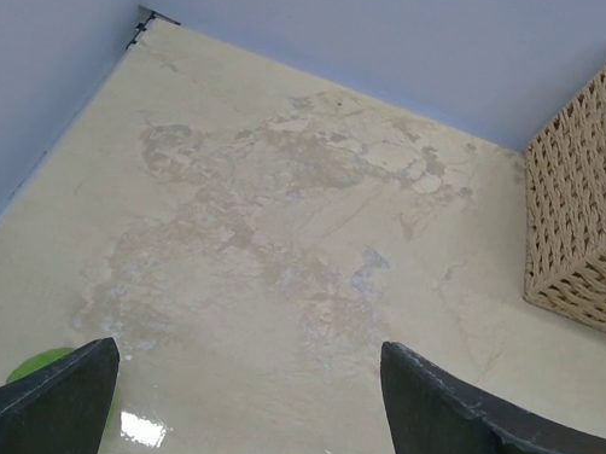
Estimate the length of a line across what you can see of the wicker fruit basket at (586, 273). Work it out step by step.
True size ≈ 26.6 cm
Edge pixels: (587, 86), (587, 324)
Size in pixels = 324 - 86 = 238 px
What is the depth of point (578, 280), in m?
0.451
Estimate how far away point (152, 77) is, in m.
0.555
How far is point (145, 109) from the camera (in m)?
0.530
